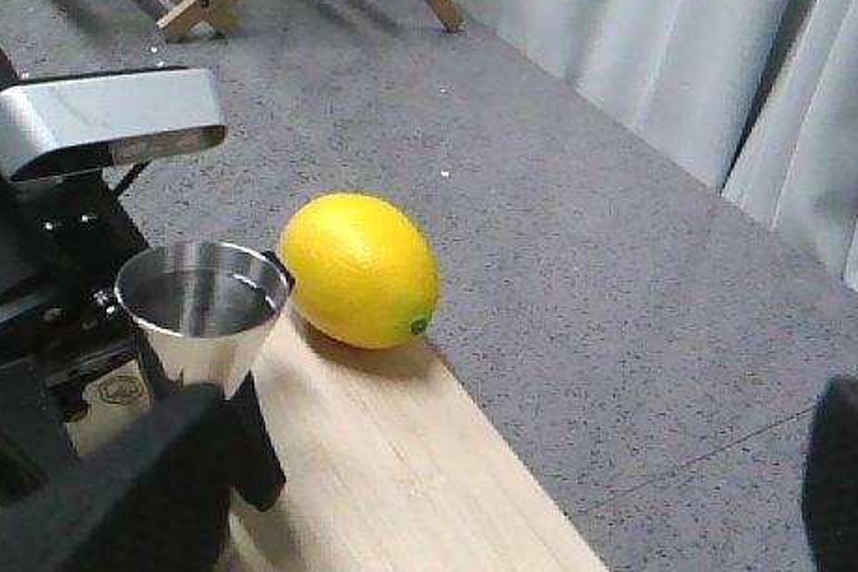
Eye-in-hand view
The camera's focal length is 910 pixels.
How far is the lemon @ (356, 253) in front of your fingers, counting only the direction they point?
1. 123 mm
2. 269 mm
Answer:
2
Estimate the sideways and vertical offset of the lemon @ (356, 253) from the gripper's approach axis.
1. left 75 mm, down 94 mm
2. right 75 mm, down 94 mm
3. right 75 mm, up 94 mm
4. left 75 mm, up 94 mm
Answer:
1
